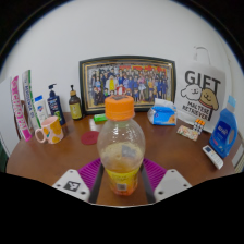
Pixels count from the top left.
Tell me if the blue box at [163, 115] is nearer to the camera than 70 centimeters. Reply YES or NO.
YES

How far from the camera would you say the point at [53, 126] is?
31.6 centimeters

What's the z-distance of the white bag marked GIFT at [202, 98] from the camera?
33.2 centimeters

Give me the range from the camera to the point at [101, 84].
52.9 centimeters

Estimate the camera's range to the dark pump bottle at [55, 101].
40.6 centimeters

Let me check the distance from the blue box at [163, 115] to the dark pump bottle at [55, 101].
56.6 centimeters

